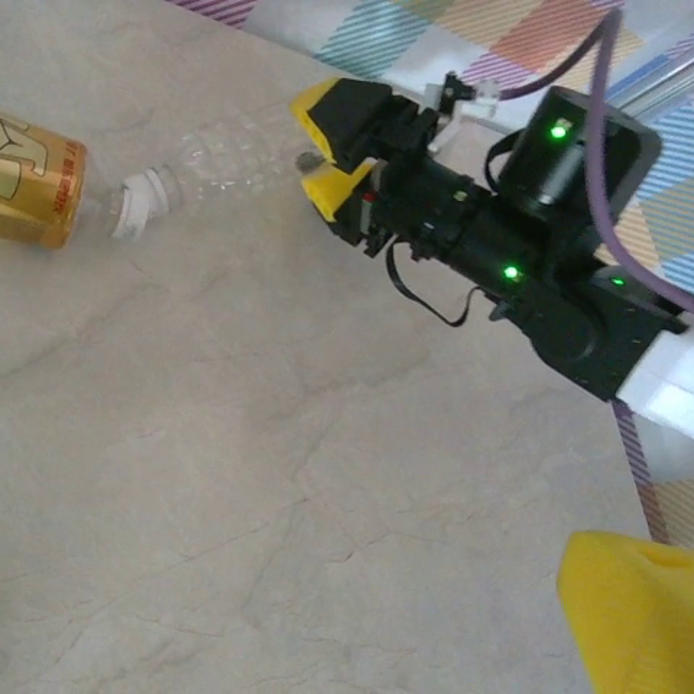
**Along the gripper's pointing direction, how far is the fingertip plane from the white cap at (143, 191)? Reply in plain English.**
30.1 centimeters along the approach axis.

**How far left or right should I steer the arm to line up with the white cap at (143, 191)? Reply in plain English.**
Should be 8.0 centimeters left.

